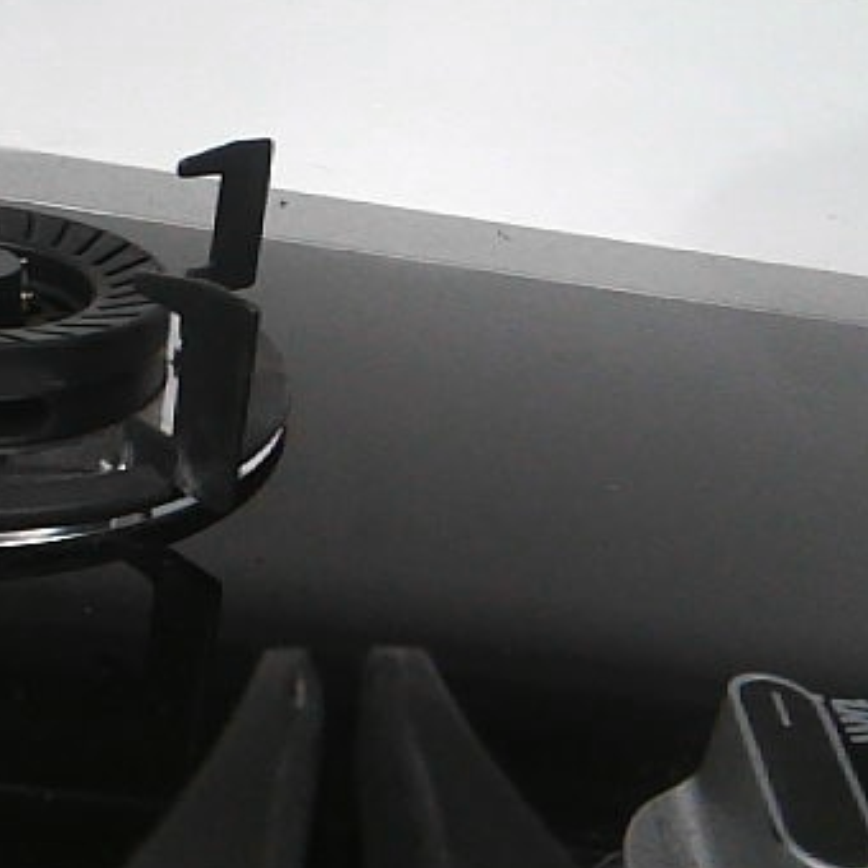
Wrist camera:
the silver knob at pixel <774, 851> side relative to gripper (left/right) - right
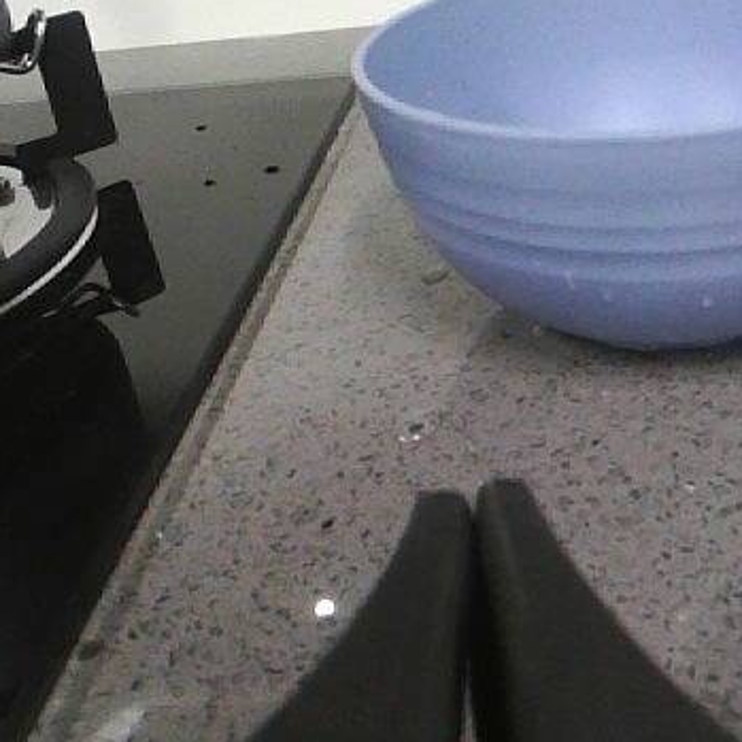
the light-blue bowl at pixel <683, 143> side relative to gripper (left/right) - right
